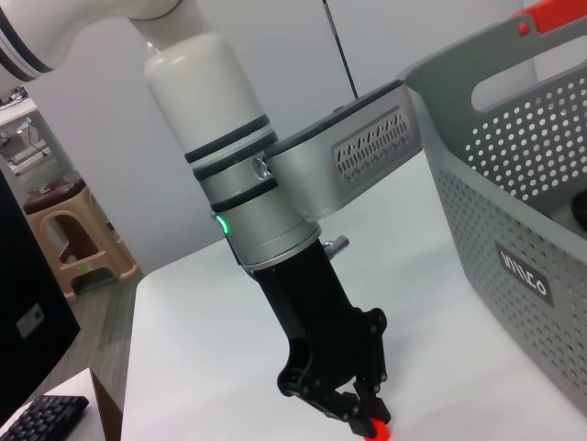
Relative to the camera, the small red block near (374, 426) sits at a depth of 38 centimeters.
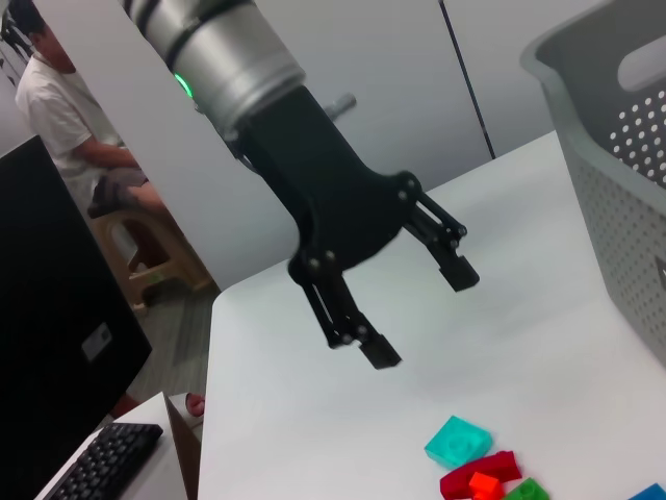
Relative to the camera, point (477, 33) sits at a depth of 69 centimeters.
